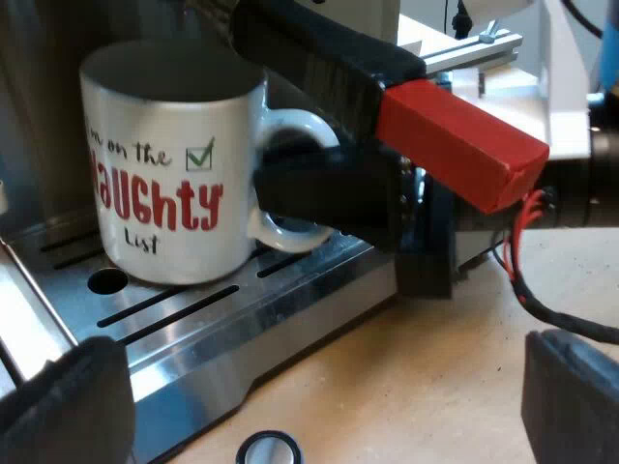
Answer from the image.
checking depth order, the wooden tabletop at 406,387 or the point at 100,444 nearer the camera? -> The point at 100,444
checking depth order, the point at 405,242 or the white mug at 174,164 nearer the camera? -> The point at 405,242
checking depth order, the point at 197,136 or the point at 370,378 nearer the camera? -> The point at 197,136
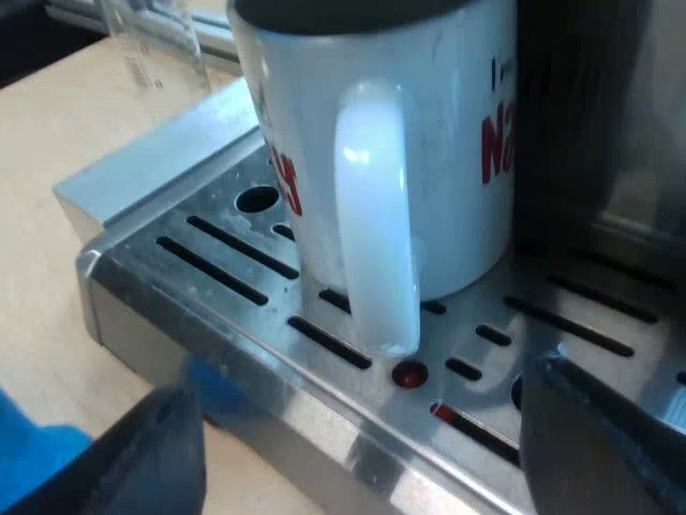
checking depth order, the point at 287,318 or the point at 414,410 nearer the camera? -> The point at 414,410
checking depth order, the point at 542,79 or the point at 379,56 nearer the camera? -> The point at 379,56
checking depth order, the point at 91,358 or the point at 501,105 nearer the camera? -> The point at 501,105
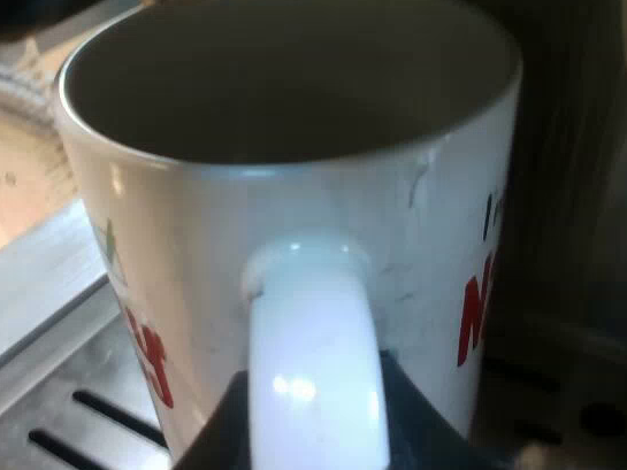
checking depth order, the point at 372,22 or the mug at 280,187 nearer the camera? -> The mug at 280,187
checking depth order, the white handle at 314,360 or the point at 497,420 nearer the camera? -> The white handle at 314,360
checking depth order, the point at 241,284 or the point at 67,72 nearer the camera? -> The point at 241,284
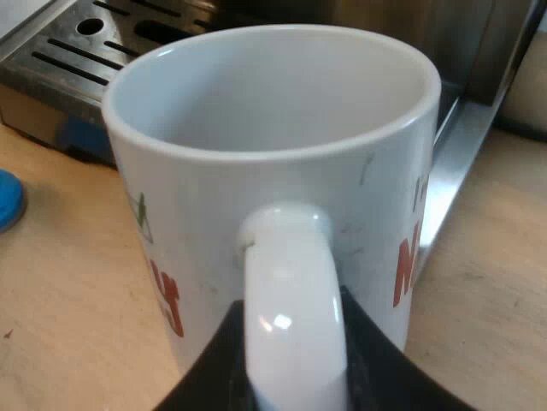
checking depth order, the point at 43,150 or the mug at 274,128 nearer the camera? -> The mug at 274,128
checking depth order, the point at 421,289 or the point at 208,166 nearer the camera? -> The point at 208,166
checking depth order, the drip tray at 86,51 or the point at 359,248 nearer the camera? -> The point at 359,248
